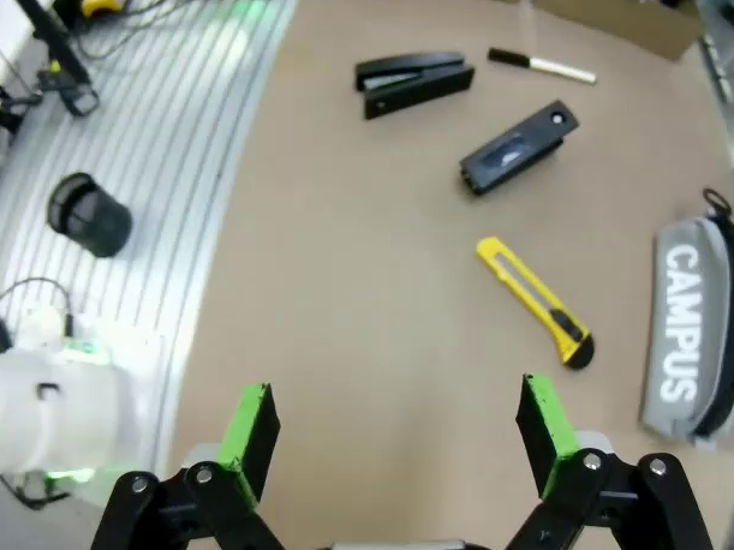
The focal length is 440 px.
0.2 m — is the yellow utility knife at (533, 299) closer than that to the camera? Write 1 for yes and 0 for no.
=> 0
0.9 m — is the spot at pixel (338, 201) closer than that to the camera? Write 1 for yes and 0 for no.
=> 1
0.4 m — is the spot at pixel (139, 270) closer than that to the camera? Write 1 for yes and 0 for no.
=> 0
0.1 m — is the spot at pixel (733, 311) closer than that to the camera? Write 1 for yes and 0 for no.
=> 0
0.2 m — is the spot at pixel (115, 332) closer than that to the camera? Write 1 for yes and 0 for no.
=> 0
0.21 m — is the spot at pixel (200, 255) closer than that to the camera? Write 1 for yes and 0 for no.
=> 0
